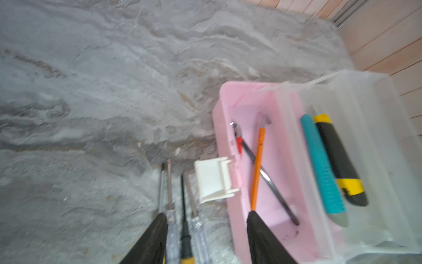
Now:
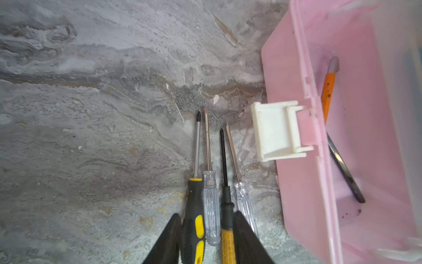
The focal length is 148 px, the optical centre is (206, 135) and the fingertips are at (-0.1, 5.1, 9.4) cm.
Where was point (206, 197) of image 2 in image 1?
[168, 232]
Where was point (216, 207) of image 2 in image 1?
[176, 240]
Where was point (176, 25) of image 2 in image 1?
[147, 98]
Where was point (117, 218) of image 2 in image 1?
[92, 257]
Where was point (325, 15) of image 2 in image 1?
[249, 92]
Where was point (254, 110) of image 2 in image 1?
[195, 166]
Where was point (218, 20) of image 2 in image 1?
[179, 93]
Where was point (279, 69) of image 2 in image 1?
[221, 129]
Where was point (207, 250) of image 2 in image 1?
out of view
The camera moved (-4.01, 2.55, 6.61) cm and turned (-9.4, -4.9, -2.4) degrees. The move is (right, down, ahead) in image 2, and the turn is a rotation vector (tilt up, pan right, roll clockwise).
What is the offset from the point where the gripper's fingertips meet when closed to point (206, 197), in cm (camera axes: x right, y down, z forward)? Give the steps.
Same point in image 1: (168, 232)
Lens distortion: small
With the camera's turn undone = (168, 232) rotated by (9.4, 4.9, 2.4) degrees = (181, 198)
Disparity in x = 181 - 206 = -25 px
Pixels from centre = 181 - 206 = -25 px
Depth = (focal length × move right - pixels from centre × move ahead) / disparity = (148 × (-4.01) - (-25) × 6.61) / (-25) = (-593.48 - (-165.25)) / (-25) = -428.23 / (-25) = 17.1 cm
Right of the camera ≈ -0.1 cm
Down from the camera ≈ 6.6 cm
From the fingertips = (right, down, depth) - fingertips = (-0.1, 6.6, 17.1) - (-0.1, 5.1, 9.4) = (0.0, 1.5, 7.7) cm
Is that point where the fingertips would close? no
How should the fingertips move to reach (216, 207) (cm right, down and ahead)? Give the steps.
Same point in image 1: (176, 240)
Lens distortion: small
With the camera's turn undone = (176, 240) rotated by (9.4, 4.9, 2.4) degrees = (188, 205)
Disparity in x = 188 - 216 = -28 px
Pixels from centre = 188 - 206 = -18 px
Depth = (focal length × move right - pixels from centre × move ahead) / disparity = (148 × (-4.01) - (-18) × 6.61) / (-28) = (-593.48 - (-118.98)) / (-28) = -474.5 / (-28) = 16.9 cm
Right of the camera ≈ 1.1 cm
Down from the camera ≈ 7.6 cm
From the fingertips = (right, down, depth) - fingertips = (1.1, 7.6, 16.9) - (-0.1, 5.1, 9.4) = (1.2, 2.5, 7.5) cm
Is that point where the fingertips would close? no
